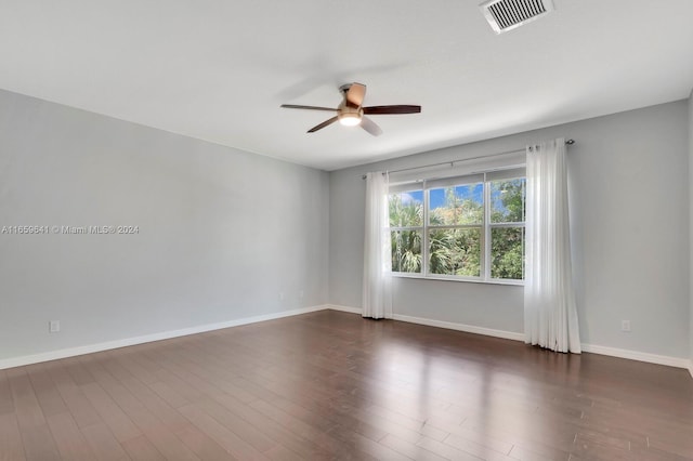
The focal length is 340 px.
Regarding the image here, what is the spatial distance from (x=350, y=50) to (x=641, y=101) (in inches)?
126

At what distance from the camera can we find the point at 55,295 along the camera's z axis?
3.59 m

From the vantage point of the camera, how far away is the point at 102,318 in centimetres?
390

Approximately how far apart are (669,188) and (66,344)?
6.66m

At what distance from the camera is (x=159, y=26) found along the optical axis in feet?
7.65

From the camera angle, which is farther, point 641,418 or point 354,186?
point 354,186

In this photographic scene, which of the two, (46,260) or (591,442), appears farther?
(46,260)

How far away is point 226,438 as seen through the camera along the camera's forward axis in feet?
7.04

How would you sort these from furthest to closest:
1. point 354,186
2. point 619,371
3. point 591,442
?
point 354,186 → point 619,371 → point 591,442

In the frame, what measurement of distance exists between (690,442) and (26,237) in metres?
5.76

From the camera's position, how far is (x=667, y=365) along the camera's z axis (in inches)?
137

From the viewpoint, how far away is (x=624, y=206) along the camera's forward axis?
12.4 ft

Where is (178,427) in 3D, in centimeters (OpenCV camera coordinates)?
(-113, 133, 226)

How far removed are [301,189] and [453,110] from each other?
332 centimetres

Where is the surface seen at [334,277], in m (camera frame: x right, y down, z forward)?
(-0.25, 0.93, 6.65)

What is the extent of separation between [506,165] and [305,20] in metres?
3.44

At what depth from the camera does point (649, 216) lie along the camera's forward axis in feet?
12.0

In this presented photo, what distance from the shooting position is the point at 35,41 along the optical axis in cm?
251

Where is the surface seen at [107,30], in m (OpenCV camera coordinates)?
(-1.69, -1.42, 2.38)

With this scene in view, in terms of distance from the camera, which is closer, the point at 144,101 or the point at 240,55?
the point at 240,55

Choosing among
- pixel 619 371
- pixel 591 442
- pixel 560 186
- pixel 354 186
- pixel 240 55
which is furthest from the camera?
pixel 354 186

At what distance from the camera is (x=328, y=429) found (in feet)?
7.39

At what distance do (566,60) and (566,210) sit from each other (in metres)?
1.90
